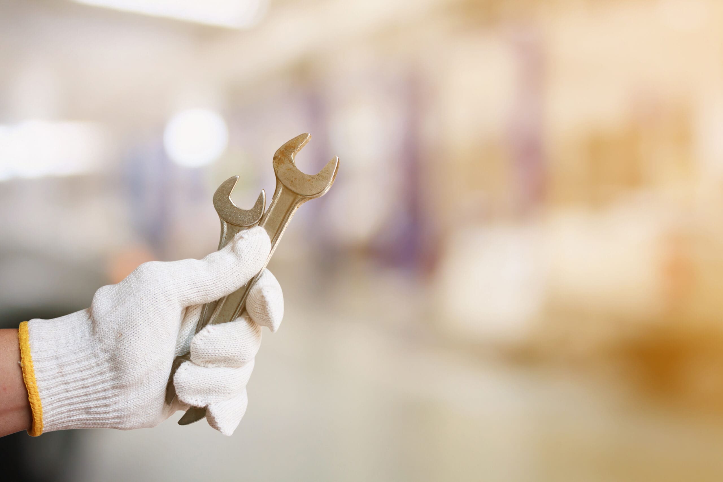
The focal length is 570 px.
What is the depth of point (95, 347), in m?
0.356
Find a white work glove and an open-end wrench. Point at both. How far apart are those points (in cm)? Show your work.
White work glove: at (147, 344), depth ≈ 34.9 cm
Open-end wrench: at (274, 225), depth ≈ 36.8 cm
Offset in the image plane ≈ 10.4 cm
Depth offset = 36.8 - 34.9 = 1.9 cm
Distance = √(offset in the image plane² + depth offset²) = √(10.4² + 1.9²) = 10.6 cm
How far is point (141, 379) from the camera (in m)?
0.356
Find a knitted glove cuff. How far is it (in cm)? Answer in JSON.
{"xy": [71, 376], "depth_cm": 35.4}
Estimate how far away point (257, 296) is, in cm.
35.6
